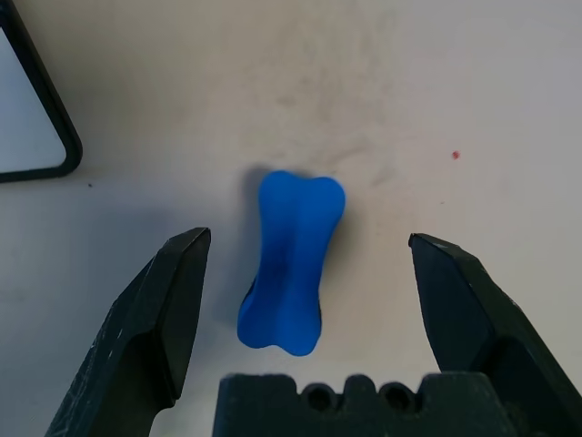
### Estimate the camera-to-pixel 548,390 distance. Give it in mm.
65

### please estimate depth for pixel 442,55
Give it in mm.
147

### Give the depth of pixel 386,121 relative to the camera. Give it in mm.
151

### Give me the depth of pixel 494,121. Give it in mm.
154

